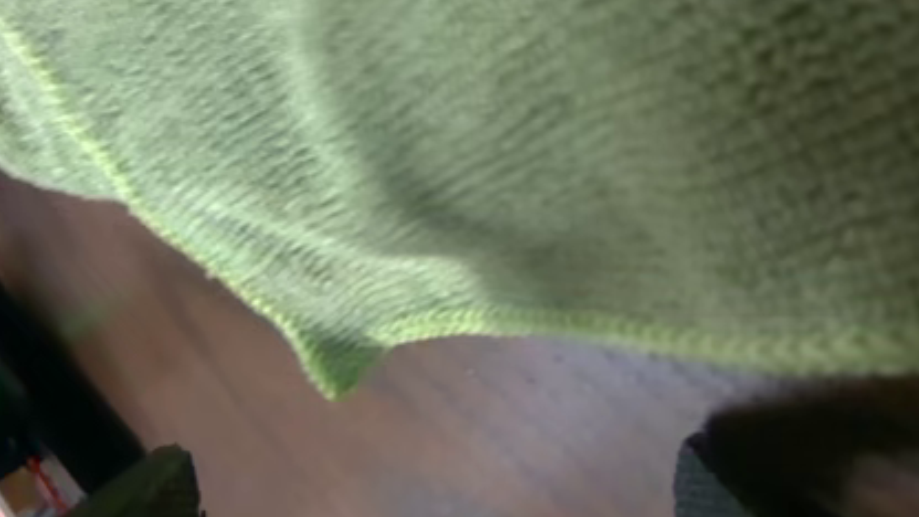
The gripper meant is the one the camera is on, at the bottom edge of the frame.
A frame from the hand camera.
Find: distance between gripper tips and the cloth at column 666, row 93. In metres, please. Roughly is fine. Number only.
0.06
